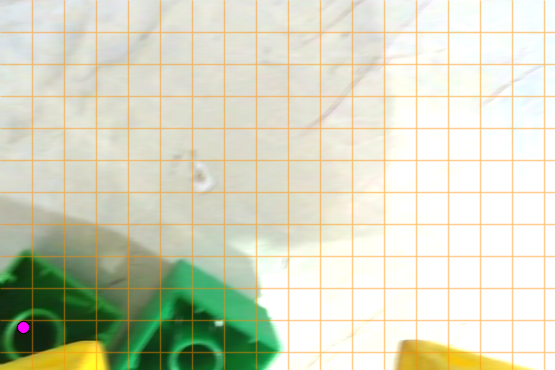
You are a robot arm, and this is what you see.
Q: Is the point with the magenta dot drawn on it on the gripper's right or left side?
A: Left.
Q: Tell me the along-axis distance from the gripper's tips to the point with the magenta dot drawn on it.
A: Roughly 1.1 cm.
